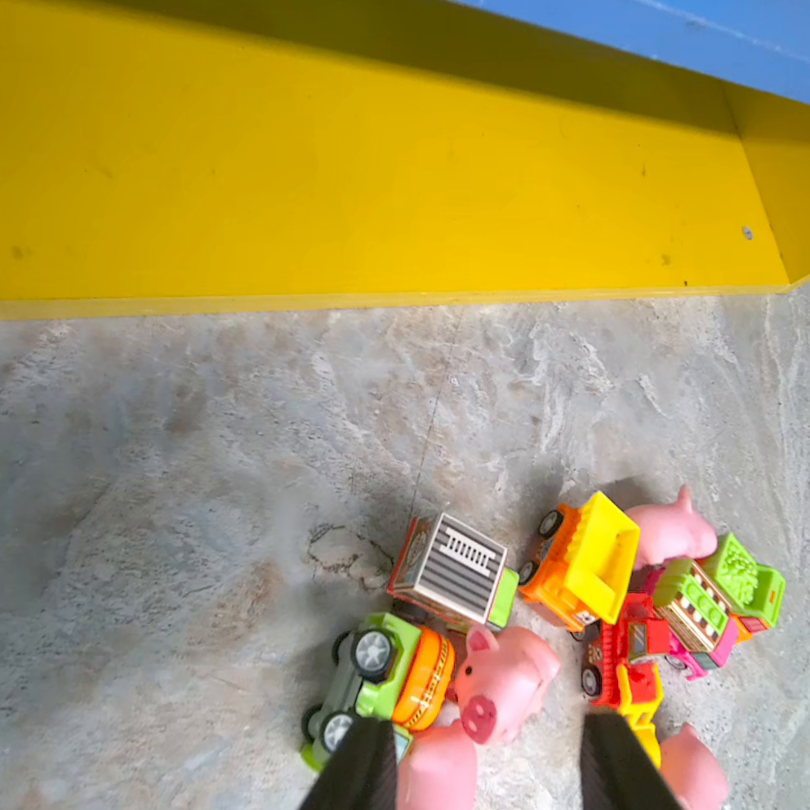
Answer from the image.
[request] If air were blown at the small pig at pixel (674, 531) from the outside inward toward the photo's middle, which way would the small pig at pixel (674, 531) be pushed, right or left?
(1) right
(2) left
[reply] 2
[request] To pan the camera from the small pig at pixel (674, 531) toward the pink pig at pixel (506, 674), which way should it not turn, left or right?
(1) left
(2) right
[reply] 2
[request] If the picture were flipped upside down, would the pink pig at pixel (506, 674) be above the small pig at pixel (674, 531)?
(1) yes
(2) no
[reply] 1
